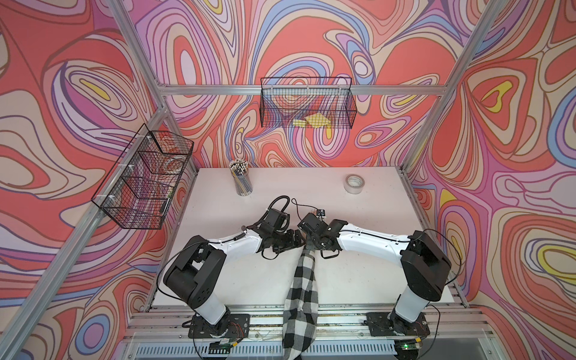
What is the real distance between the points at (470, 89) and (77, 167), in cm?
129.0
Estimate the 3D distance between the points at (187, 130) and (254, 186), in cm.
42.0
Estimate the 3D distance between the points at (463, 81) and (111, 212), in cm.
130.3
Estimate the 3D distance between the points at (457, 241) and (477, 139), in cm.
39.6
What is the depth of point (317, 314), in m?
0.775
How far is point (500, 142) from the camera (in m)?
0.692
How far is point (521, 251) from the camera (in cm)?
63.6
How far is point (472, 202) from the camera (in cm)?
79.8
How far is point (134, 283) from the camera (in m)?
0.792
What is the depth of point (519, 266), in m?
0.641
